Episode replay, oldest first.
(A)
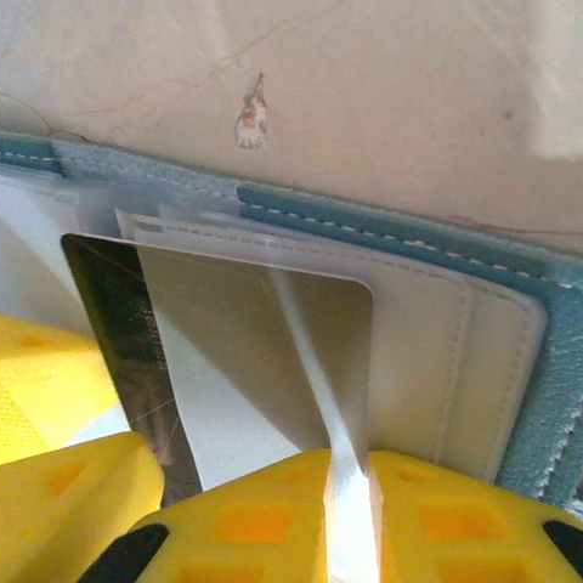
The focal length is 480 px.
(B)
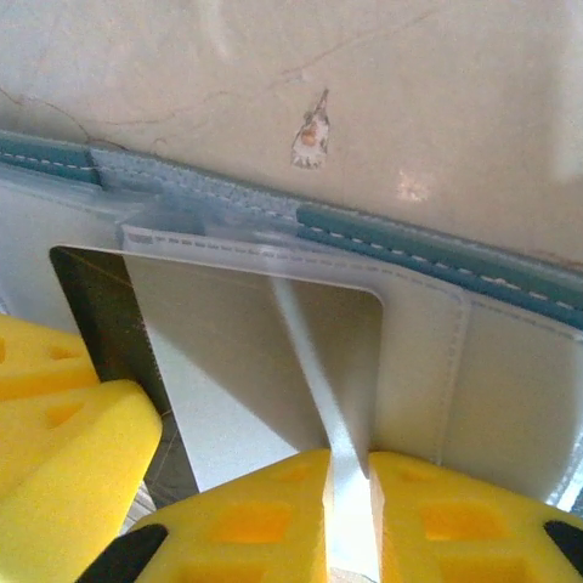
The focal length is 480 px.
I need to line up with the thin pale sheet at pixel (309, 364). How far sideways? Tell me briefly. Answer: I'd say 0.7 cm to the left.
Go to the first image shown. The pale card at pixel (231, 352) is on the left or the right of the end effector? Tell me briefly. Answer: Looks like left.
